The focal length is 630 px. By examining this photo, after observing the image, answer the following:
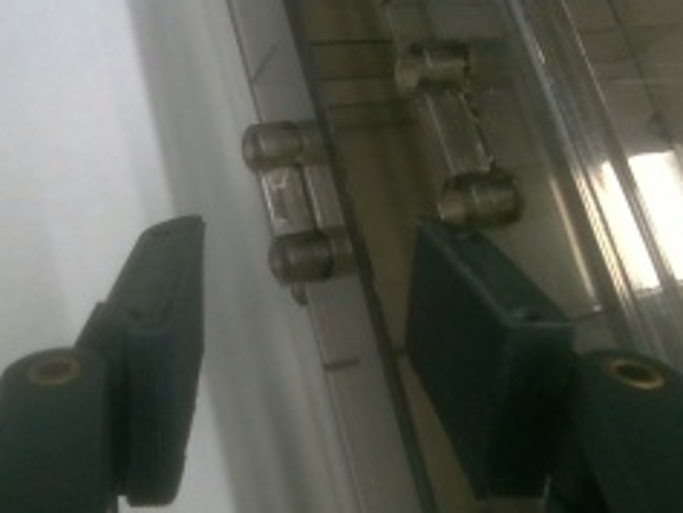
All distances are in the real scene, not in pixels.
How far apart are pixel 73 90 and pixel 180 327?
5.01 inches

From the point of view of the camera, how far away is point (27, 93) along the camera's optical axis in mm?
166

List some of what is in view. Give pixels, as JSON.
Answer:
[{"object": "small drawer handle", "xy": [298, 208]}]

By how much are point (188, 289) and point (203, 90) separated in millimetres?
125

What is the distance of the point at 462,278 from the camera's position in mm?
80

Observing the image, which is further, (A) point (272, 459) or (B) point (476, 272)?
(A) point (272, 459)

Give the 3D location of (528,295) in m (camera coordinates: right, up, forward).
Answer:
(0.021, -0.004, 0.076)

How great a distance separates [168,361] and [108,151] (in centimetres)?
12.1

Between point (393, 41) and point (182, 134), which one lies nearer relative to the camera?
point (393, 41)

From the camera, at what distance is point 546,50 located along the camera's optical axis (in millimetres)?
103

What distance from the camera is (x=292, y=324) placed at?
0.608 ft

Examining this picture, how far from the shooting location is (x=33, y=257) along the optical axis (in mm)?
157

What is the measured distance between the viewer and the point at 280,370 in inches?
7.11

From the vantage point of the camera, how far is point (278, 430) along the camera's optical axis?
176 mm

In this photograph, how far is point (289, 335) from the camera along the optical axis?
7.24 inches

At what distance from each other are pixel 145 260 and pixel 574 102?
0.070 m

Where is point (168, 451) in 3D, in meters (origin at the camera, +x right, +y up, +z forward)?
(-0.019, -0.022, 0.069)

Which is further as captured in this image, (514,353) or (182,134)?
(182,134)
